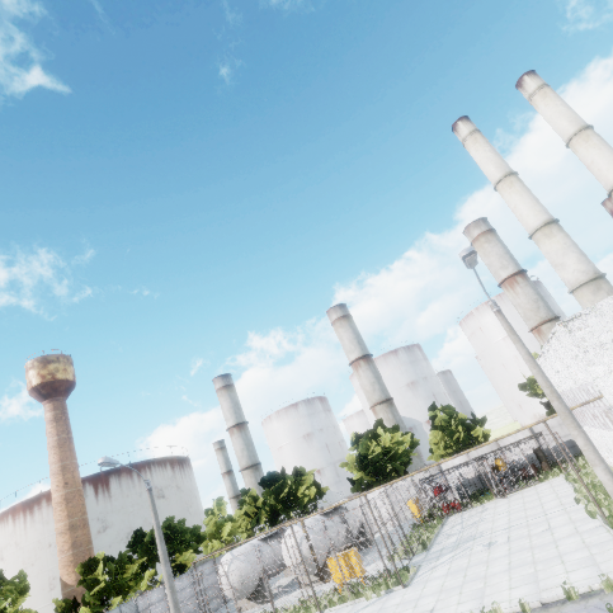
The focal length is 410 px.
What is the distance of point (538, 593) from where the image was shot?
13473 millimetres

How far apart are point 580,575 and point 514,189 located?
1341 inches

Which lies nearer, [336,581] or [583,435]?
[583,435]

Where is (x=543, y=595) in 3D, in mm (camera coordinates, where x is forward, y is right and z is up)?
(13154, 7613, -9359)

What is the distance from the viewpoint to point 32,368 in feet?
222

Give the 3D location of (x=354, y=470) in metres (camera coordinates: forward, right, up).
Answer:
(45.18, 5.27, -18.40)

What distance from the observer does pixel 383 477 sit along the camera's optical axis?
43490 millimetres

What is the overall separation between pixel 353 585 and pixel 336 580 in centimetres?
128

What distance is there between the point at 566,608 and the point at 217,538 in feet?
124

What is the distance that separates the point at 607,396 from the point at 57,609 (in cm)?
3815

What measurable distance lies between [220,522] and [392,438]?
20948mm

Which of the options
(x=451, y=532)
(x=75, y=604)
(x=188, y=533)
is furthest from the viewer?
(x=188, y=533)

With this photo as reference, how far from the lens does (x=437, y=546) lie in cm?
2495

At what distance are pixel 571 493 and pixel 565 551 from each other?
10017mm

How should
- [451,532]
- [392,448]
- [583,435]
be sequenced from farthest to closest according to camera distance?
[392,448] > [451,532] > [583,435]

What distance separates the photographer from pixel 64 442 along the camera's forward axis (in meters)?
64.5

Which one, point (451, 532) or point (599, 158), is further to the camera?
point (599, 158)

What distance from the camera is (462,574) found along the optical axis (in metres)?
18.2

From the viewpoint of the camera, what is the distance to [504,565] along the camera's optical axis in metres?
17.2

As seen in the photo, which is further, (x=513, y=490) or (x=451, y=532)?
(x=513, y=490)

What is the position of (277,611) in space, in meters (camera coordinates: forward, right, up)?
(24.34, -1.83, -18.62)

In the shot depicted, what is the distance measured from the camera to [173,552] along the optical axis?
3716 centimetres

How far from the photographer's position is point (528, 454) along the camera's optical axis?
36140 mm
